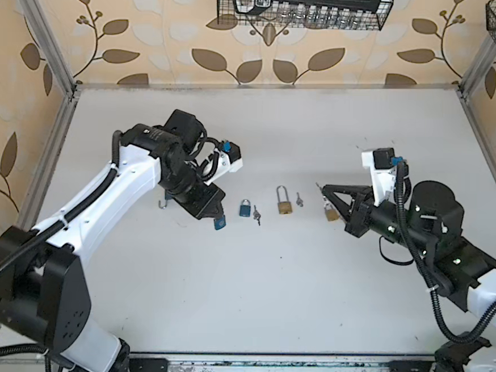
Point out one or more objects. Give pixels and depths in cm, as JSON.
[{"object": "large brass padlock", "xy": [285, 207], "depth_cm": 97.3}, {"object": "black socket tool set", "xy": [308, 0], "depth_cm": 85.4}]
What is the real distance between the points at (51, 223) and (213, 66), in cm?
80.5
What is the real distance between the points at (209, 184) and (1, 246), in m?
0.351
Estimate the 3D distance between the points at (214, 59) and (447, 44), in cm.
64.3
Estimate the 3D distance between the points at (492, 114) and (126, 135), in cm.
104.5
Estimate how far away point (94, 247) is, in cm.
49.5
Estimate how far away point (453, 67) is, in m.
1.225
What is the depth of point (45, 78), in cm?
115.6
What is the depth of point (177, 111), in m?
0.698
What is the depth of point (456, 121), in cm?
114.9
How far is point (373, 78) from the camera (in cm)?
125.3
